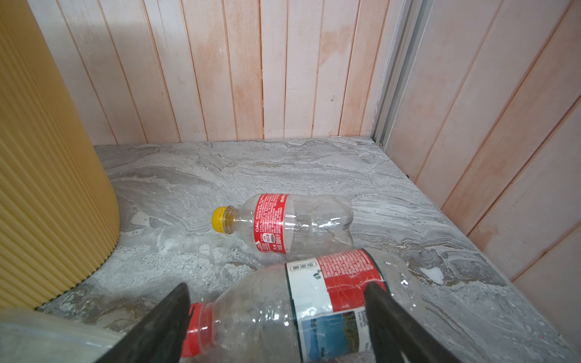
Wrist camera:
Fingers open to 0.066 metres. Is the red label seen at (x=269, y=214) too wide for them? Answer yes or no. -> No.
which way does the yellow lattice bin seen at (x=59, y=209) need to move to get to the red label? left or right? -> right
